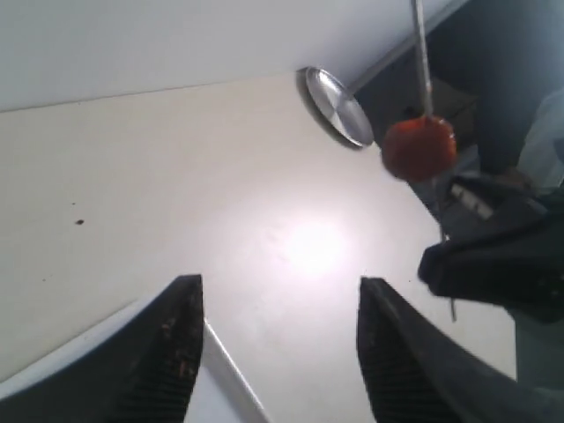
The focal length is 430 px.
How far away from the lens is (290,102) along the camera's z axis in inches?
29.99

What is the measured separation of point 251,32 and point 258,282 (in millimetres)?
310

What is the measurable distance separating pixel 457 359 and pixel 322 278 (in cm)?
47.6

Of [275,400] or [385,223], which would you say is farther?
[385,223]

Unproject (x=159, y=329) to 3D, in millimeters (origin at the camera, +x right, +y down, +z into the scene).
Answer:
(-24, 27, 86)

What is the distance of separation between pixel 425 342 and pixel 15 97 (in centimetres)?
37.9

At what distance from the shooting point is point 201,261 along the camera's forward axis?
16.60 inches

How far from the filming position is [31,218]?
0.328 m

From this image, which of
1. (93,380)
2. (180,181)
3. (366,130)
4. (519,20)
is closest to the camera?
(93,380)

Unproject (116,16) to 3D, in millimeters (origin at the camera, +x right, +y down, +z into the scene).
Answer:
(-130, -139, 347)

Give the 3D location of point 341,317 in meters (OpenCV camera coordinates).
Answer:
(0.074, 0.154, 0.530)

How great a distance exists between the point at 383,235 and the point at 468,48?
1002 mm

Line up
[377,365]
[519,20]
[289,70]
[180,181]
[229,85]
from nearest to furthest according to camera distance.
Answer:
[377,365] → [180,181] → [229,85] → [289,70] → [519,20]

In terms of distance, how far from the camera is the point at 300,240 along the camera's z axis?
0.559 metres

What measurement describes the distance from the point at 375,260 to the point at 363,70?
2.897 feet

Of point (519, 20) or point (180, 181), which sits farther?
point (519, 20)

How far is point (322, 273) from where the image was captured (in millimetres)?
551

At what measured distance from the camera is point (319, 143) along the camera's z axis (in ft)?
2.483

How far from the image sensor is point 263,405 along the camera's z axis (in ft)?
1.252

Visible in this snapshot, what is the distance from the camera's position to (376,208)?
77.7 centimetres

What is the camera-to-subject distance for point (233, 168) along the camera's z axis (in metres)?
0.539

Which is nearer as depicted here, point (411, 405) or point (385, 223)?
point (411, 405)

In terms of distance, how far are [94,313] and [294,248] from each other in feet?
0.876
